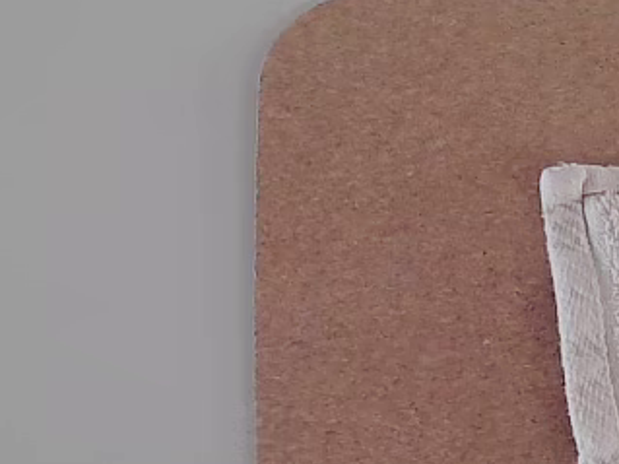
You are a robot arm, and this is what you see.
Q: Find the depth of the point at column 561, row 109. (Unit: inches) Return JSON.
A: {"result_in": 12.9}
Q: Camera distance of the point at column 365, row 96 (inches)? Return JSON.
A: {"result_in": 13.3}
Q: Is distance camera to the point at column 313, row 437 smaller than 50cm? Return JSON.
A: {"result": true}
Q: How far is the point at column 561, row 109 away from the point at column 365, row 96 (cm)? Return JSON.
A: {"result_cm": 6.2}
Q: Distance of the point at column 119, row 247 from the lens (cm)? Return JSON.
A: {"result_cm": 32.7}
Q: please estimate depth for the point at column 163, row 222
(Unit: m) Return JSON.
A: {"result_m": 0.328}
